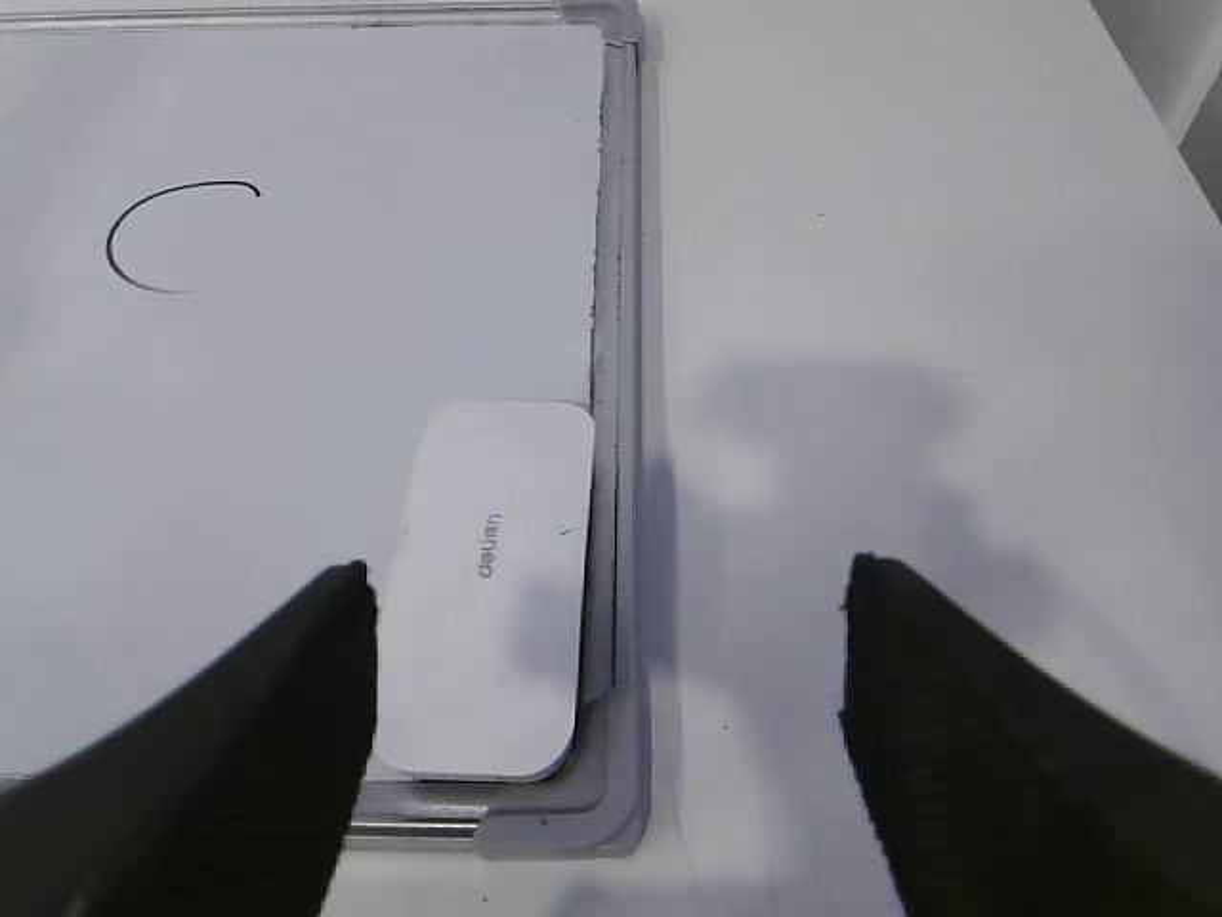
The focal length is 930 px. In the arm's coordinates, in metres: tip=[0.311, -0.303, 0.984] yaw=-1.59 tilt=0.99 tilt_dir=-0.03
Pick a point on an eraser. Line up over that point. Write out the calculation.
Eraser: pixel (485, 591)
Spot straight below the gripper: (595, 836)
Gap right in the image ≈ -0.032 m
Gap up in the image ≈ 0.066 m
Image right, in the arm's axes = (cos(yaw), sin(yaw)) = (cos(-1.59), sin(-1.59)) = (-0.019, -1.000)
Image up, in the arm's axes = (-sin(yaw), cos(yaw)) = (1.000, -0.019)
Move = gap right × image right + gap up × image up = -0.032 × (-0.019, -1.000) + 0.066 × (1.000, -0.019) = (0.067, 0.031) m
Target = tip + move = (0.311, -0.303) + (0.067, 0.031) = (0.378, -0.272) m
Length of the move = √(0.067² + 0.031²) = 0.074 m
Lined up to begin with (within 0.02 m)? 0.074 ≥ 0.02, so no
